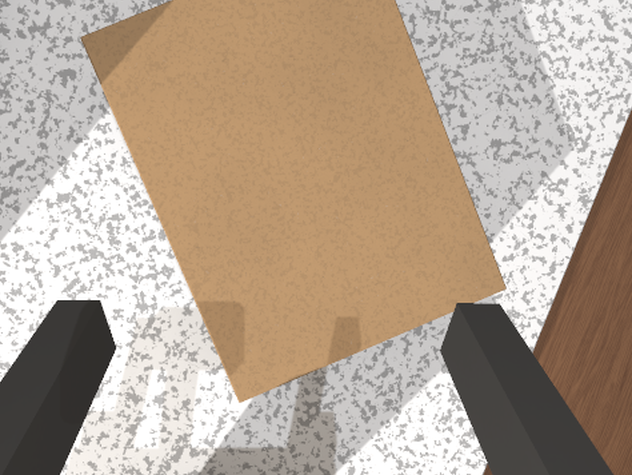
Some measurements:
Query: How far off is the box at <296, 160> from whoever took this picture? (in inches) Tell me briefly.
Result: From where the picture was taken, the box at <296, 160> is about 6.5in away.
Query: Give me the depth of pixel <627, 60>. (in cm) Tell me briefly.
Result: Pixel <627, 60> lies at roughly 23.0cm from the camera.
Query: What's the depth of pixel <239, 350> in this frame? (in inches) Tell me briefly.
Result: Pixel <239, 350> appears at a camera distance of 6.4in.
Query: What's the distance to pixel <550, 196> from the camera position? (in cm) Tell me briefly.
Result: The camera sees pixel <550, 196> at a depth of 22.5cm.
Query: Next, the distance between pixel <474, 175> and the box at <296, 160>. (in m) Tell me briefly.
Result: The box at <296, 160> lies at a distance from pixel <474, 175> of about 0.107m.
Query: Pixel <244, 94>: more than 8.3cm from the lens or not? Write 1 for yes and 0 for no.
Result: 1
